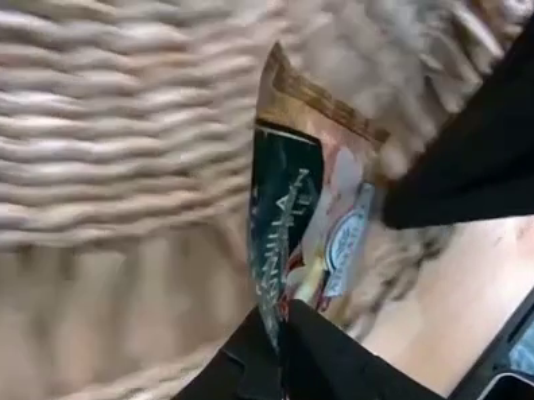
The arm's lateral step to align the jaws with the green packet at pixel 321,243 is 0.008 metres to the right.
Along the gripper's pointing direction, the green packet at pixel 321,243 lies ahead of the fingertips by 0.008 metres.
Measured in the wrist cam image, the green packet at pixel 321,243's vertical distance from the end effector's aim line is 0.018 metres up.
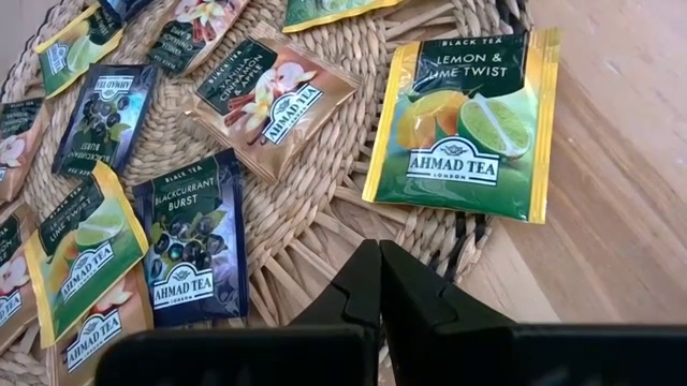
The arm's lateral step to align the jaws with the woven tray at pixel 311,220 is 0.026 metres to the left.
Along the gripper's pointing direction, the yellow lemon-lime sachet at pixel 462,151 lies ahead of the fingertips by 0.030 metres.
Measured in the wrist cam image, the yellow lemon-lime sachet at pixel 462,151's vertical distance from the end effector's aim line is 0.025 metres up.
